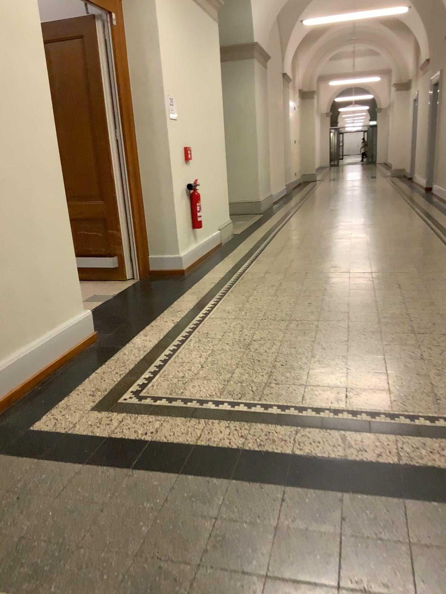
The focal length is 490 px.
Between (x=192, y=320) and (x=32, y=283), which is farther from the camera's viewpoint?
(x=192, y=320)

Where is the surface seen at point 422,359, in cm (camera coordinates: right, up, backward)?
(110, -38, -270)

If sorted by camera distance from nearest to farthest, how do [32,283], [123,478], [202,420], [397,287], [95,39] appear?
1. [123,478]
2. [202,420]
3. [32,283]
4. [397,287]
5. [95,39]

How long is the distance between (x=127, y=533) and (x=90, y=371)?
1.38 metres

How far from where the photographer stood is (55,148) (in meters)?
3.01

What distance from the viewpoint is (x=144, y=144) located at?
15.5ft

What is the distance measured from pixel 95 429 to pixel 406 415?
4.54ft

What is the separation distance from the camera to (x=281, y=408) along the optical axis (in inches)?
90.7

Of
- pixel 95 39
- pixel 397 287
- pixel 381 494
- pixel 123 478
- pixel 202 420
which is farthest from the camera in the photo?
pixel 95 39

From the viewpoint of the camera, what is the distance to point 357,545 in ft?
4.85

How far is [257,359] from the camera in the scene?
287 centimetres

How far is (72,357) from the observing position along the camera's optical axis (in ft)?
10.0

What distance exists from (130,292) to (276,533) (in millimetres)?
3248

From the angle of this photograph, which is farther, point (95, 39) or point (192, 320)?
point (95, 39)

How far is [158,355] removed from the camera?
3.02 metres

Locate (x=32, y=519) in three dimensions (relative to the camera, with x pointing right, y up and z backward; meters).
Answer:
(-0.64, -0.78, -1.66)

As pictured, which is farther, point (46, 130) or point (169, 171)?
point (169, 171)

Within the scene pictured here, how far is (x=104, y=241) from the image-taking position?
491cm

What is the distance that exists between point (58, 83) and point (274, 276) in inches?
107

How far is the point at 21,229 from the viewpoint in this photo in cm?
264

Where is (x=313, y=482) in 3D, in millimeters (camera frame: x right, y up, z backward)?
(330, -693, -1773)

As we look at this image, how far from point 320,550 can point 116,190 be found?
3878 millimetres

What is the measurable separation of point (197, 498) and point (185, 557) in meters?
0.26
